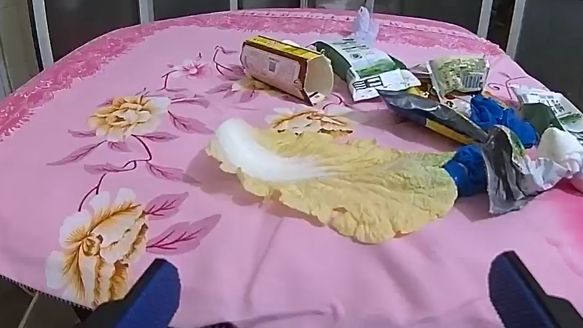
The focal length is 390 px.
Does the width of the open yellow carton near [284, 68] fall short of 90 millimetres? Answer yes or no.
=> Yes
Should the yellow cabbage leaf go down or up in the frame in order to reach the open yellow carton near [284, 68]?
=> Up
